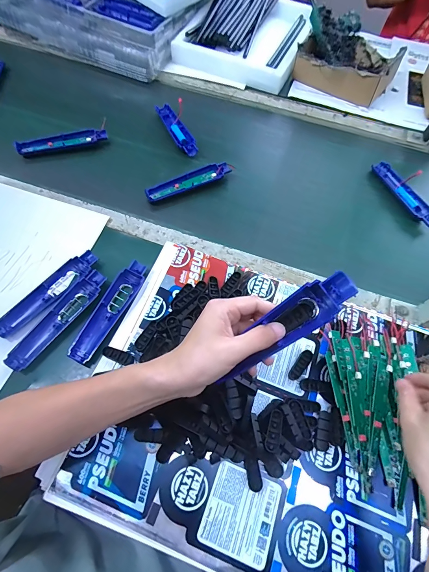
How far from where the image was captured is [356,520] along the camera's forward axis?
0.356 metres

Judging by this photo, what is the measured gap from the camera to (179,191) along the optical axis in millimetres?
583

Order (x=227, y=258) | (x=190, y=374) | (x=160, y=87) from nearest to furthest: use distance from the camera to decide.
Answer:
(x=190, y=374) → (x=227, y=258) → (x=160, y=87)

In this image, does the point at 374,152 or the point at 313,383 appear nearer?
the point at 313,383

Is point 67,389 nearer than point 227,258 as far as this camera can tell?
Yes

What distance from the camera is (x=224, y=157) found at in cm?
63.1

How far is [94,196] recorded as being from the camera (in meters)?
0.727

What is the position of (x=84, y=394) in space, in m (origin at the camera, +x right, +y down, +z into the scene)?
(-0.131, 0.109, 0.305)

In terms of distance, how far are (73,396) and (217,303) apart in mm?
173

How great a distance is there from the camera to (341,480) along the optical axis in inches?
14.76

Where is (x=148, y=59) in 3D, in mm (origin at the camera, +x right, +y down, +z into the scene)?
(-153, -525, 708)

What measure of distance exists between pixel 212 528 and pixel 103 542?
0.592 feet

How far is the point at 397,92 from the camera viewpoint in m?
0.751

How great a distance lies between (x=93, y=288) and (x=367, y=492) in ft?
1.493

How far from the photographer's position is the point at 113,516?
34.4 cm

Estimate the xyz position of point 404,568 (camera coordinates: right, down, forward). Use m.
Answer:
(0.209, 0.312, 0.336)

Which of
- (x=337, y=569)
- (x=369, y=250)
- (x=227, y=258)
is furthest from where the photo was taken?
(x=369, y=250)

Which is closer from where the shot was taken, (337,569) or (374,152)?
(337,569)

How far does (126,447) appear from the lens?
379mm

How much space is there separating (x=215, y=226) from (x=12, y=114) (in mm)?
630

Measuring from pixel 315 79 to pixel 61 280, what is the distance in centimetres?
71.7

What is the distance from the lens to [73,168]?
671 millimetres

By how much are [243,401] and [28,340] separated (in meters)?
0.312
